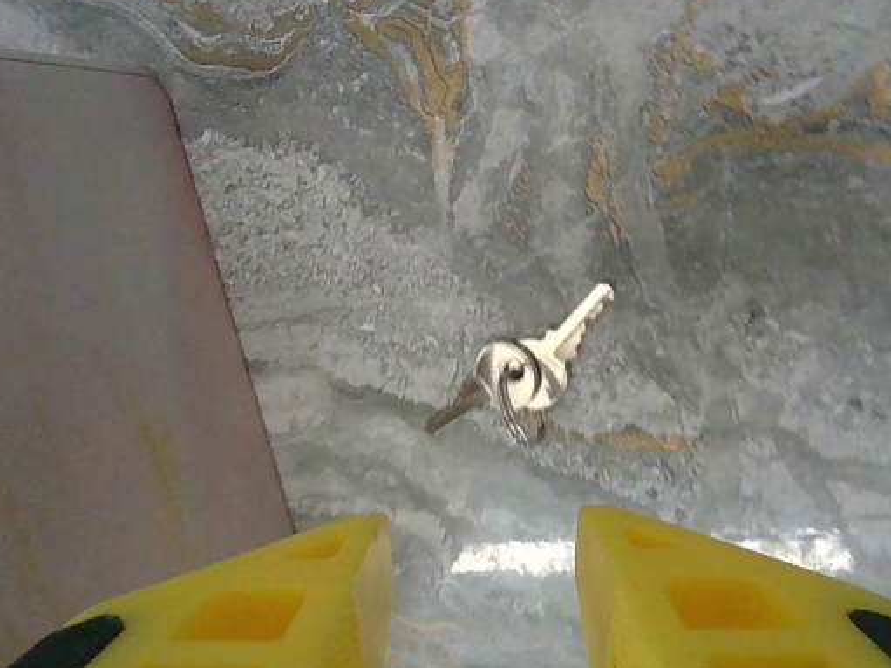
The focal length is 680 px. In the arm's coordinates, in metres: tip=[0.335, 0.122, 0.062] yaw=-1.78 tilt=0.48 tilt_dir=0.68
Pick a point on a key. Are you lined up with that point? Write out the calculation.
Key: pixel (562, 340)
Spot straight below the gripper: (571, 427)
Offset right in the picture: about -0.002 m
Offset up in the picture: about 0.018 m
Picture right, in the arm's axes = (cos(yaw), sin(yaw)) = (cos(-1.78), sin(-1.78)) = (-0.208, -0.978)
Picture up, in the arm's axes = (-sin(yaw), cos(yaw)) = (0.978, -0.208)
Move = offset right * picture right + offset up * picture up = -0.002 * (-0.208, -0.978) + 0.018 * (0.978, -0.208) = (0.018, -0.002) m
Target = tip + move = (0.335, 0.122) + (0.018, -0.002) = (0.353, 0.120) m
Distance to move = sqrt(0.018^2 + (-0.002)^2) = 0.018 m
Lined up (within 0.02 m)? 0.018 < 0.02, so yes
